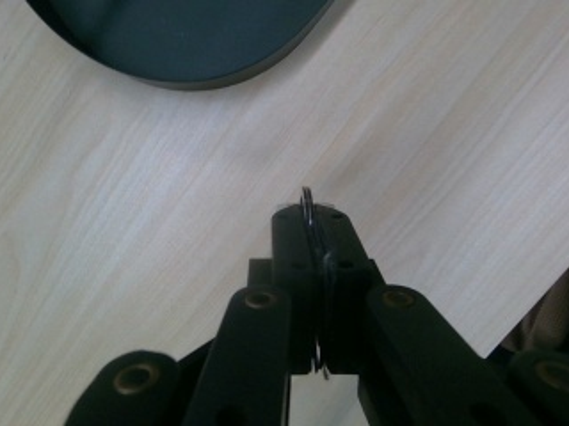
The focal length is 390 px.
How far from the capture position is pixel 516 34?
0.639ft

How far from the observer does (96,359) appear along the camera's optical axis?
214 mm

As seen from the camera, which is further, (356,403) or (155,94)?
(356,403)

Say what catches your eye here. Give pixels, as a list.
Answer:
- thin metal ring (306, 196)

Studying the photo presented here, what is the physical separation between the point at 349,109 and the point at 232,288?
11.3 centimetres

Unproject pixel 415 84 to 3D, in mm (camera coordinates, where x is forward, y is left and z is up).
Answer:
(197, -66, 65)

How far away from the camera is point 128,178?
0.20 meters

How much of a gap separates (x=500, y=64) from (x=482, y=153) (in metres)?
0.04

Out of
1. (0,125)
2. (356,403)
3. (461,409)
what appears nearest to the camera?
(461,409)

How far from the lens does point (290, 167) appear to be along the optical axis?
0.20m

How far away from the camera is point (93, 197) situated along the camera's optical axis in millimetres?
198

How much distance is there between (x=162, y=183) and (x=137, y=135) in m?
0.03

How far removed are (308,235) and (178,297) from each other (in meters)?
0.14

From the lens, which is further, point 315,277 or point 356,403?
point 356,403

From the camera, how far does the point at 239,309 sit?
0.224 feet

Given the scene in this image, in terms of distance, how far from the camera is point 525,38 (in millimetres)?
195

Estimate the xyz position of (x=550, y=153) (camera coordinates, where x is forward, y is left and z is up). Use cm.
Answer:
(20.5, -13.8, 3.1)

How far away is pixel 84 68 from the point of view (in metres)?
0.19
